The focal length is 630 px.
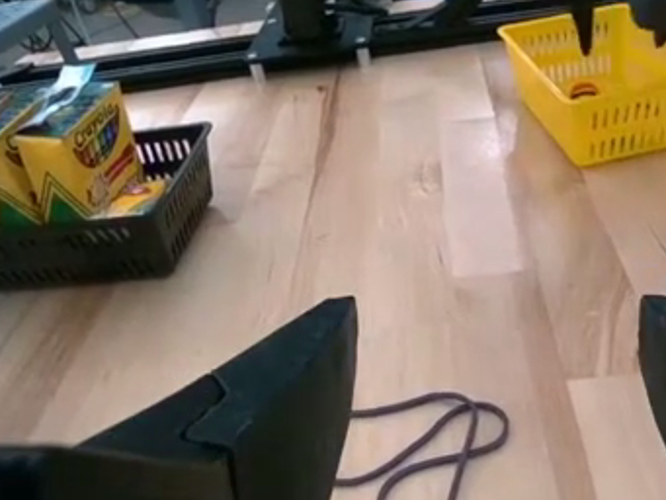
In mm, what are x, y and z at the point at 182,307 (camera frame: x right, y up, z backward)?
(-82, -32, -379)

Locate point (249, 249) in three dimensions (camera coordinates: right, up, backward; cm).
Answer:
(-5.0, 0.1, -41.1)

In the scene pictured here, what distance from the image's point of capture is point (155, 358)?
35.1cm

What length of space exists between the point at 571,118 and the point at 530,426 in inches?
8.10

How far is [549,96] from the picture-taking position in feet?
1.302

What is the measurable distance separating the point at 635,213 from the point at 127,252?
0.979 feet

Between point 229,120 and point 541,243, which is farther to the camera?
point 229,120

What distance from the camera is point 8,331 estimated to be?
401 mm

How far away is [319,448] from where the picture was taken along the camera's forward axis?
0.288 feet

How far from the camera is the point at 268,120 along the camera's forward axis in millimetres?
563

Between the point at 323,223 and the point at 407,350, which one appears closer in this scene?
the point at 407,350

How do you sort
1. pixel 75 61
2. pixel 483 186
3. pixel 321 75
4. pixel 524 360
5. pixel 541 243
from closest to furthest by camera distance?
pixel 524 360 → pixel 541 243 → pixel 483 186 → pixel 75 61 → pixel 321 75

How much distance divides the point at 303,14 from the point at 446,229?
1.110 feet

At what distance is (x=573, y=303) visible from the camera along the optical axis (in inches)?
12.07

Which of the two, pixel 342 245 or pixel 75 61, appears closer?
pixel 342 245

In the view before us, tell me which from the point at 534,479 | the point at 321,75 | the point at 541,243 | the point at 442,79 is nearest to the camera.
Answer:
the point at 534,479

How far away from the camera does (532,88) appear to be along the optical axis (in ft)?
1.431

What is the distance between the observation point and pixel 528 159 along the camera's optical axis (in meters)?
0.424

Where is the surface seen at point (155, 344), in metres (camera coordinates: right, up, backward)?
(-0.092, -0.050, -0.360)

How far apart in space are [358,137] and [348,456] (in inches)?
11.35

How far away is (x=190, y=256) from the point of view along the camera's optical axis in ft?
1.378

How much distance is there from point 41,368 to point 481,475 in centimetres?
24.2

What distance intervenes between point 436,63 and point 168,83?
0.278m
